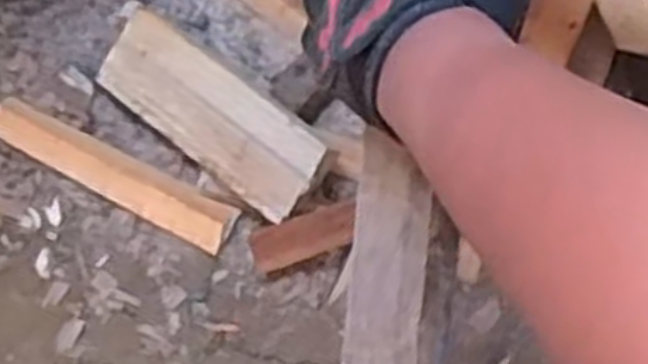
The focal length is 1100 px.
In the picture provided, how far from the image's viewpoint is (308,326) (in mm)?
714

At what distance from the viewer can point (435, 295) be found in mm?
481

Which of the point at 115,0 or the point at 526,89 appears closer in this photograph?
the point at 526,89

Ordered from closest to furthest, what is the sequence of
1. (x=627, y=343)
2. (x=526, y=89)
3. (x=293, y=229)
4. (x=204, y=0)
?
(x=627, y=343), (x=526, y=89), (x=293, y=229), (x=204, y=0)

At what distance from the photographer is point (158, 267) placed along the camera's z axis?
0.73 meters

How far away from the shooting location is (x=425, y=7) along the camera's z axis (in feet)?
1.38

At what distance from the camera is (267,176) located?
69.6cm

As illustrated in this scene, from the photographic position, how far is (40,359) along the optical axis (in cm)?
73.2

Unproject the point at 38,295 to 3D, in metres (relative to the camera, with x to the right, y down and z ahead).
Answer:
(-0.188, 0.075, 0.739)

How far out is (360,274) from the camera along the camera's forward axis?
51.6cm

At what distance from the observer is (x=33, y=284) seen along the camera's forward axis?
742mm

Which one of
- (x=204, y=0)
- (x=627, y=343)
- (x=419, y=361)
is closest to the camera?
(x=627, y=343)

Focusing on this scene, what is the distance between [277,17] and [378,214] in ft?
0.94

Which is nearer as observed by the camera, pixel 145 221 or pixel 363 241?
pixel 363 241

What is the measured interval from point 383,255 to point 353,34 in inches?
4.36

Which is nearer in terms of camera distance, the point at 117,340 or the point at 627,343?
the point at 627,343

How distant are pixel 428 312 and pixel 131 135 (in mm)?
340

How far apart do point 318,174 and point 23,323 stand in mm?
221

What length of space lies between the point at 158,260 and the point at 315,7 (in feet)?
0.95

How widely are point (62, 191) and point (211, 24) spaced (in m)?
0.15

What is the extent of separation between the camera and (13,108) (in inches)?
29.44

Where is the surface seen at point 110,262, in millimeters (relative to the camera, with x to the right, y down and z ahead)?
(-141, 53, 737)

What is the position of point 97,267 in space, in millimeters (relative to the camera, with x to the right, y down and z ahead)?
(-149, 57, 738)
